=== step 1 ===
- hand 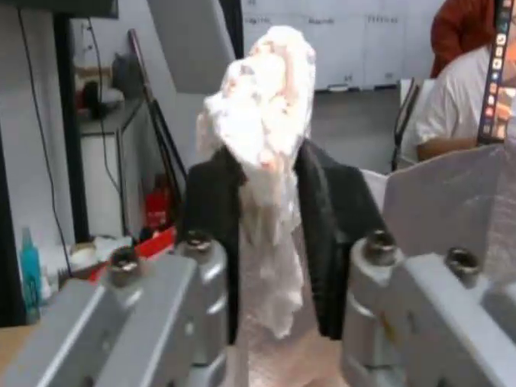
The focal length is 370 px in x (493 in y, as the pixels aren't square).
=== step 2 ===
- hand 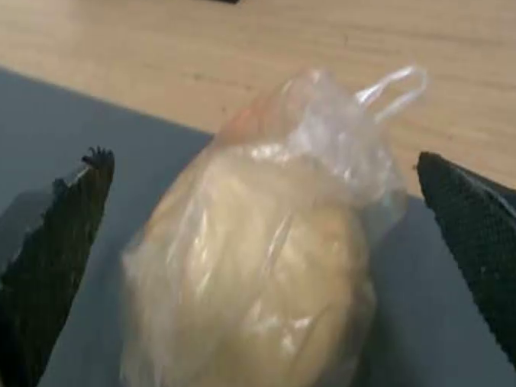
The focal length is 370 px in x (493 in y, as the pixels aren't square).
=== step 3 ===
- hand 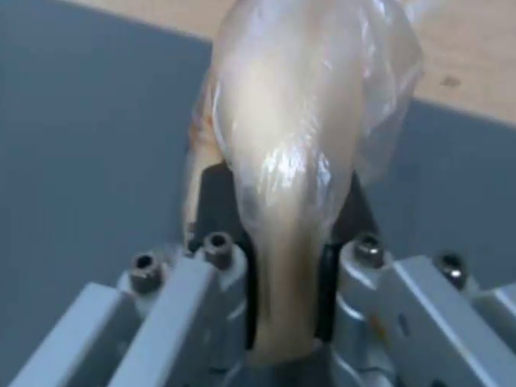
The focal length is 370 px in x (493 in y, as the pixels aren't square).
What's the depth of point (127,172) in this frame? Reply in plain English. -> I'd say 0.15 m.
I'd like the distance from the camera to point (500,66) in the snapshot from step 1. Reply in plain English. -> Approximately 1.10 m.
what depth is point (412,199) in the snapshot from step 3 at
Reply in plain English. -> Somewhere near 0.14 m.
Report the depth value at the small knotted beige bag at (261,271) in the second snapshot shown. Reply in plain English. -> About 0.10 m from the camera.
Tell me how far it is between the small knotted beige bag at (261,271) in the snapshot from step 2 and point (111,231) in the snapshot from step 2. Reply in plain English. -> I'd say 0.10 m.
